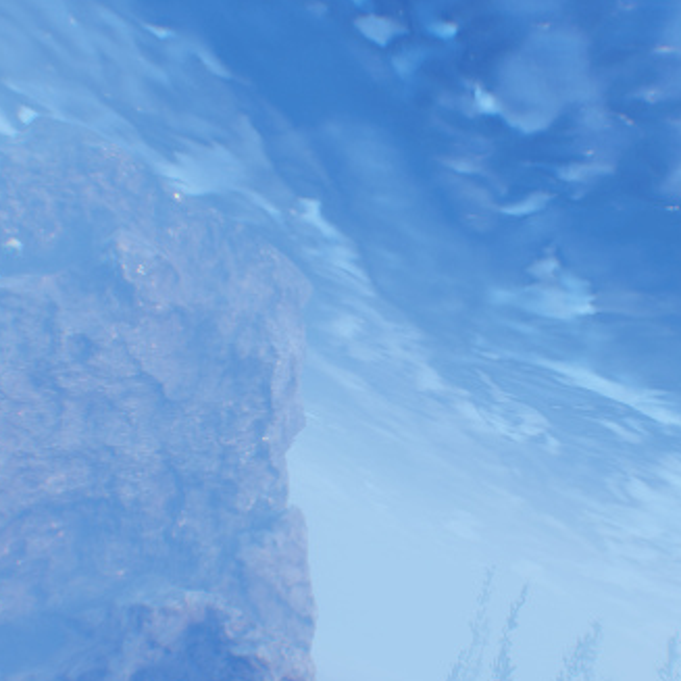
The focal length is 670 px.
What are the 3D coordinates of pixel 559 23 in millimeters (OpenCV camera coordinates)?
(3249, -4556, 9859)

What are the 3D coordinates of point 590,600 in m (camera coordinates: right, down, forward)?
(24.49, 25.49, 59.99)

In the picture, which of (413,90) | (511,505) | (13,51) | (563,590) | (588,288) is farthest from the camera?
(563,590)

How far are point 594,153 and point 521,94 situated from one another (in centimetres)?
165

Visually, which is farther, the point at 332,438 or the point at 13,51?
the point at 332,438

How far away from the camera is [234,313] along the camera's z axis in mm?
19528

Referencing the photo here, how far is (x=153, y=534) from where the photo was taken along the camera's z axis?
56.7ft

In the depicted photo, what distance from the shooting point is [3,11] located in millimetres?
16716

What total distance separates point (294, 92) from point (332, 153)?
5.29 feet

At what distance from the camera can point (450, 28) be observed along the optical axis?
10910 mm

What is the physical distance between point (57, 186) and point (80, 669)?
12185 mm

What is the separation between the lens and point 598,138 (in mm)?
11258

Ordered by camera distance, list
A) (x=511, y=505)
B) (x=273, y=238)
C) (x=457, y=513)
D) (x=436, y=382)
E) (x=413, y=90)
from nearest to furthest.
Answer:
1. (x=413, y=90)
2. (x=273, y=238)
3. (x=436, y=382)
4. (x=511, y=505)
5. (x=457, y=513)

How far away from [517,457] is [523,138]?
779 inches

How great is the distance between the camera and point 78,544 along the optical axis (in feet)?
56.0

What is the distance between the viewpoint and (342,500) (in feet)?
223

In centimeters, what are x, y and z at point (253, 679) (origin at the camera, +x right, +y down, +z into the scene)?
(-158, 636, 1219)

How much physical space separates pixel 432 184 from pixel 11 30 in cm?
1031

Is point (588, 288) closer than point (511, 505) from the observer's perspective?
Yes

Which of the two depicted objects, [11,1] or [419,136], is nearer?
[419,136]

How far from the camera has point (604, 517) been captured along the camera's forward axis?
31.7 metres

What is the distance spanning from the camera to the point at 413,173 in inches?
575

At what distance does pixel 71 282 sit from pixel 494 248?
10684mm
